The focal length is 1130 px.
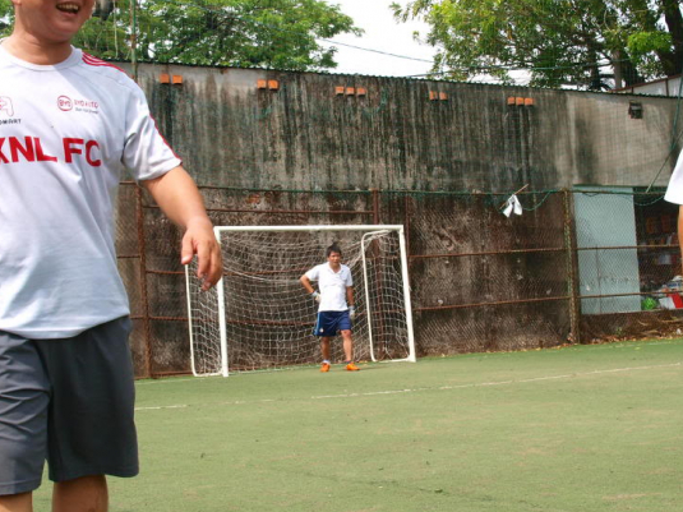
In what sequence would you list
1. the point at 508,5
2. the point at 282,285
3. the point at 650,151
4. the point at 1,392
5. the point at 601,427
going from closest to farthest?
1. the point at 1,392
2. the point at 601,427
3. the point at 282,285
4. the point at 650,151
5. the point at 508,5

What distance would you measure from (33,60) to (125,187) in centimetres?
1352

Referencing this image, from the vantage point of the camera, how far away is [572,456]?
6.15 m

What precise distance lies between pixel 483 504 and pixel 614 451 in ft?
5.65

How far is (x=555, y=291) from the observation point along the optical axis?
20320mm

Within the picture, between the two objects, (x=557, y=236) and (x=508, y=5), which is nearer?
(x=557, y=236)

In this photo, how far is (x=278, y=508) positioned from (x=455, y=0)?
26.1 m

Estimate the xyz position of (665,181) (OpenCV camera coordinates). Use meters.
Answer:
(6.56, -1.50, 22.74)

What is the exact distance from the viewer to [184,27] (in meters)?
37.0

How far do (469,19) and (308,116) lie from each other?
1161 centimetres

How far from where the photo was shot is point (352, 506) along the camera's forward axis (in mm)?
4914

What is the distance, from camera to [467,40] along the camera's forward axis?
30.0 meters

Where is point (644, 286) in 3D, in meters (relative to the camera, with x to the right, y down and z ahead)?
(5.80, 0.59, 21.57)

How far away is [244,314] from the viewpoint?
17.4 m

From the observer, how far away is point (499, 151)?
20.2m

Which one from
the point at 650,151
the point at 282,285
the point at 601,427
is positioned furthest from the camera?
the point at 650,151

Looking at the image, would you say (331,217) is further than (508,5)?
No

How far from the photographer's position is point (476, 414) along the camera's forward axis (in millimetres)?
8669

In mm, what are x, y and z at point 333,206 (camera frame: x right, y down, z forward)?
(-124, -806, 18226)

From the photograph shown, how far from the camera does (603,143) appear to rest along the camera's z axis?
21587 millimetres

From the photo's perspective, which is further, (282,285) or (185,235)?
(282,285)

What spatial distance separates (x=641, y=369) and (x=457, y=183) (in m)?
7.35

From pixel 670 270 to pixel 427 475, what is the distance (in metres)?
17.4
